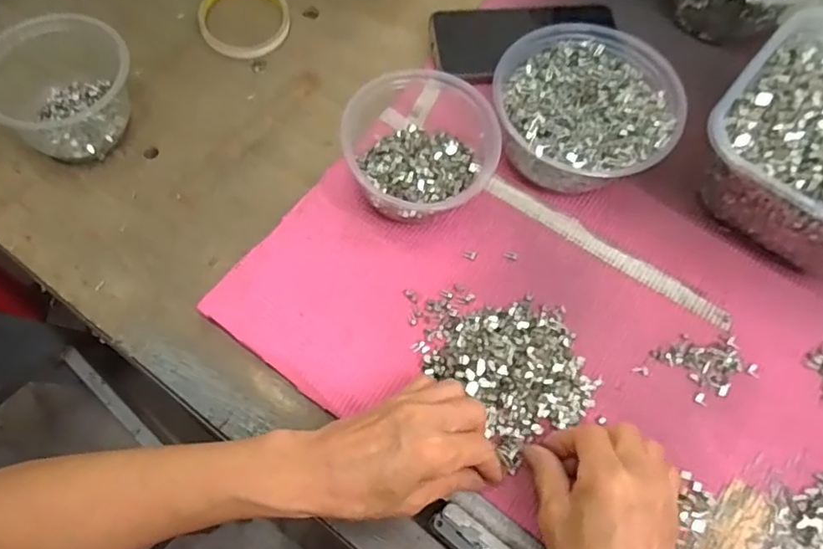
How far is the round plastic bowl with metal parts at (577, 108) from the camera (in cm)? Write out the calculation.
Edges: (493, 107), (687, 107)
Physical span ≈ 15.3 cm
Apparent span = 687 - 493 = 194 px
Focal length ≈ 580 px
Distance from the camera = focal length * physical span / apparent span = 580 * 15.3 / 194 = 45.7 cm
